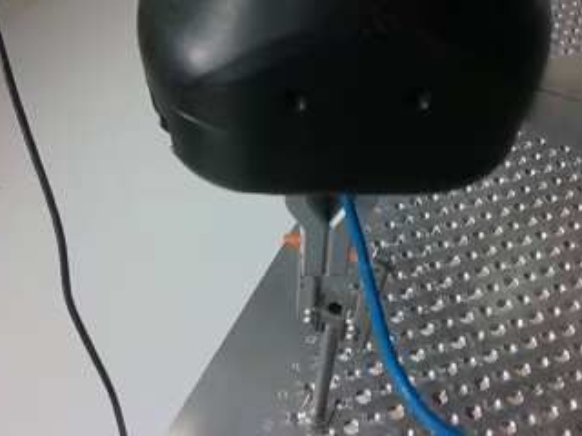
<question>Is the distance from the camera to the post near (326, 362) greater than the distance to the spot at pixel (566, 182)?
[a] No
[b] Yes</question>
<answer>a</answer>
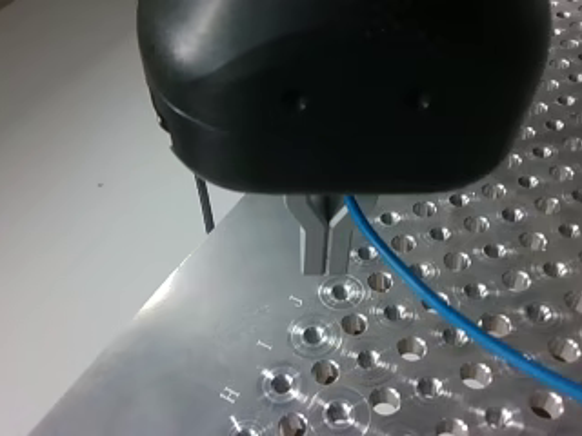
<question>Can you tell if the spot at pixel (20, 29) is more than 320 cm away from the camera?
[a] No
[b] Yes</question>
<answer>a</answer>
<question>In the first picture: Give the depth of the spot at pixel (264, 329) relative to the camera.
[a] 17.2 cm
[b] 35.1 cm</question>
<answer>b</answer>
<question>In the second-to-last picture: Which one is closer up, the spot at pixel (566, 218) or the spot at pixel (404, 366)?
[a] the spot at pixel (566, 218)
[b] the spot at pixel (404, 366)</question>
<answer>b</answer>
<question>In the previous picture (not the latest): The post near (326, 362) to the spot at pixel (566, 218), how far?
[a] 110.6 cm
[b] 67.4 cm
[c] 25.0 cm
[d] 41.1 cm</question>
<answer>c</answer>
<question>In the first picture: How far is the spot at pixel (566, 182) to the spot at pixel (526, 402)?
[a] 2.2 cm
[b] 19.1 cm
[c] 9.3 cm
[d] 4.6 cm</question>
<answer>b</answer>
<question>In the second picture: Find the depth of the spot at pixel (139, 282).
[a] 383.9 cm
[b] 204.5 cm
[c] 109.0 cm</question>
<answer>c</answer>
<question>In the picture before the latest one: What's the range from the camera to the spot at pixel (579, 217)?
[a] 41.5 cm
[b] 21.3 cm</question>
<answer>a</answer>
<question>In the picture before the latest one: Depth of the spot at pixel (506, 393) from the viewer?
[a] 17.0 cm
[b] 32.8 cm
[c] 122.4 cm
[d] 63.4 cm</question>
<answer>b</answer>
